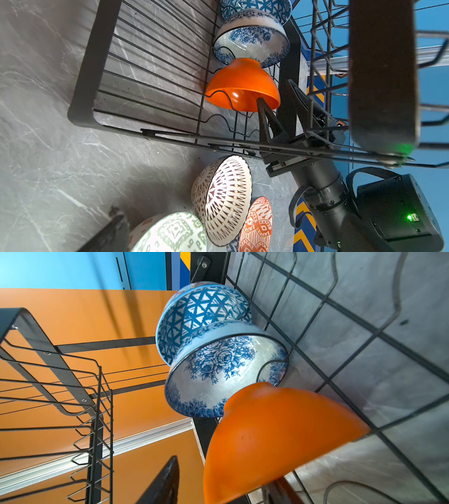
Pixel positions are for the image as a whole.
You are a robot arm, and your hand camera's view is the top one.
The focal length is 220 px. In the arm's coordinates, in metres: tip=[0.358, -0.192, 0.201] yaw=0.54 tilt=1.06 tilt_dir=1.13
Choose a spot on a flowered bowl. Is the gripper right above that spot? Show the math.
Flowered bowl: at (253, 42)
Going straight down, the gripper lands at: (60, 169)
Gap right in the image ≈ 0.250 m
Gap up in the image ≈ 0.163 m
Image right, in the arm's axes = (cos(yaw), sin(yaw)) = (cos(0.54), sin(0.54)) = (0.858, 0.514)
Image up, in the arm's axes = (-sin(yaw), cos(yaw)) = (-0.514, 0.858)
Move = gap right · image right + gap up · image up = 0.250 · (0.858, 0.514) + 0.163 · (-0.514, 0.858) = (0.131, 0.268) m
Goal = tip + move = (0.358, -0.192) + (0.131, 0.268) = (0.489, 0.076) m
Length of the move = √(0.131² + 0.268²) = 0.298 m
Lined up (within 0.02 m)? 0.298 ≥ 0.02, so no
